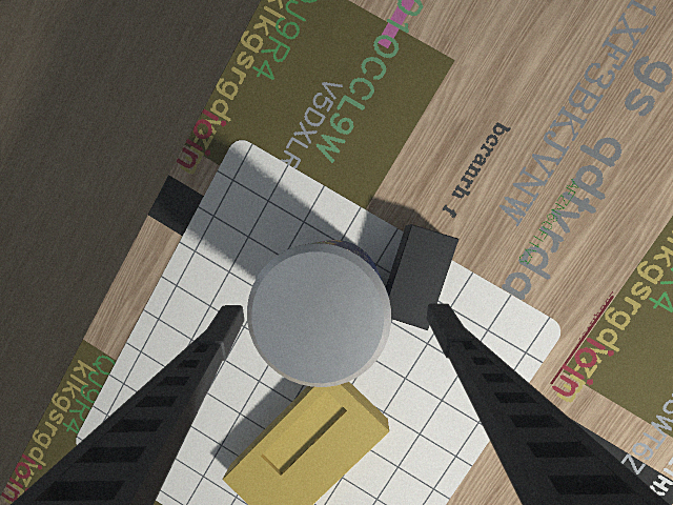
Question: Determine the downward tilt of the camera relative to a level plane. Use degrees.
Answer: 84

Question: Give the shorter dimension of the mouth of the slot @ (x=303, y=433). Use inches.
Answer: 0.9

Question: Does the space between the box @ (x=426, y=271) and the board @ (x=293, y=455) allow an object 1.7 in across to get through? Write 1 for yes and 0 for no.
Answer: 1

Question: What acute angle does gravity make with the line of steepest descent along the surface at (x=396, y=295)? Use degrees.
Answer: 90

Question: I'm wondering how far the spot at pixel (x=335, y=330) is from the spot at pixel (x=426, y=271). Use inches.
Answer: 4.0

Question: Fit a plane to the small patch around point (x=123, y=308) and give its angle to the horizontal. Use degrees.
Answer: 0

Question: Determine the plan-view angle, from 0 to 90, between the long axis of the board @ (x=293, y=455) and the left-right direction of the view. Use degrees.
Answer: 47

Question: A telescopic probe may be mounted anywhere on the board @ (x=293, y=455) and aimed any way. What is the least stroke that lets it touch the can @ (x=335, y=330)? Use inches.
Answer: 1.3

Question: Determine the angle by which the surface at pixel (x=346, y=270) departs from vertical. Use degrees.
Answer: 90

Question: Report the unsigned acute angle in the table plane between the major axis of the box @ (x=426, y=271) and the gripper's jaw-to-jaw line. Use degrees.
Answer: 72

